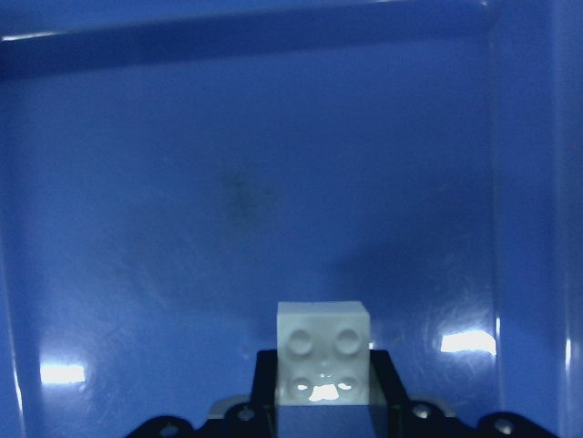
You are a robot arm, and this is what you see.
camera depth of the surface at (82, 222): 18.5 cm
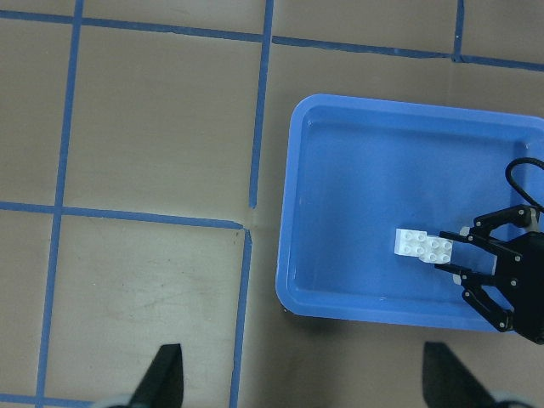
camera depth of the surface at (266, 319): 49.9 cm
